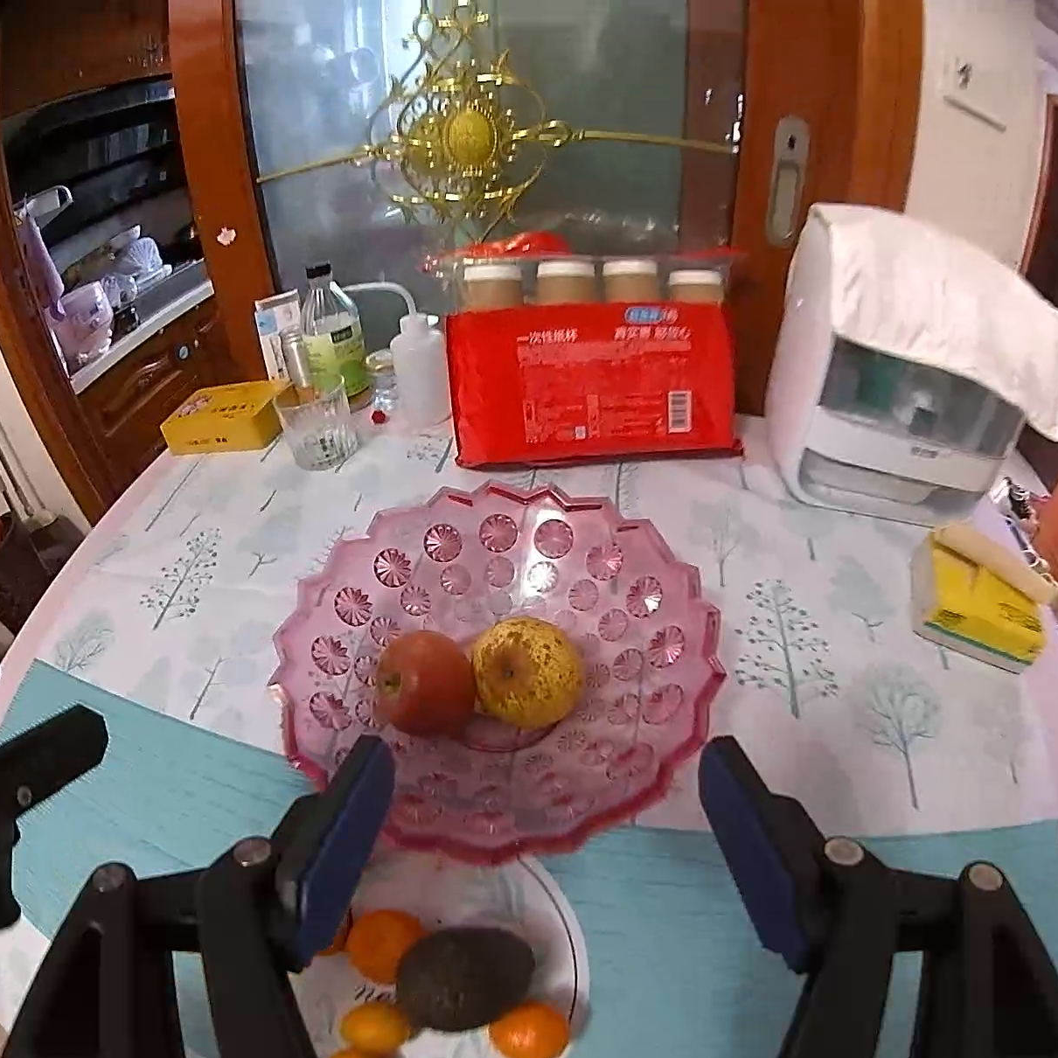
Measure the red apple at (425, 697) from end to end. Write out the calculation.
True span ≈ 6.3 cm
Endpoints: (424, 737), (427, 631)
Span in pixels = √((427 − 424)² + (737 − 631)²) = 106 px
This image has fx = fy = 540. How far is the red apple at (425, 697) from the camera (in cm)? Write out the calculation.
Distance = focal length × true span ÷ span in pixels = 540 × 6.3 ÷ 106 = 32.1 cm
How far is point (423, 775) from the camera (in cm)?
30.0
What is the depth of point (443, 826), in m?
0.248
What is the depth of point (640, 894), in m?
0.274
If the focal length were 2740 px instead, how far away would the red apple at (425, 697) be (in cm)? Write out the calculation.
Distance = focal length × true span ÷ span in pixels = 2740 × 6.3 ÷ 106 = 162.8 cm
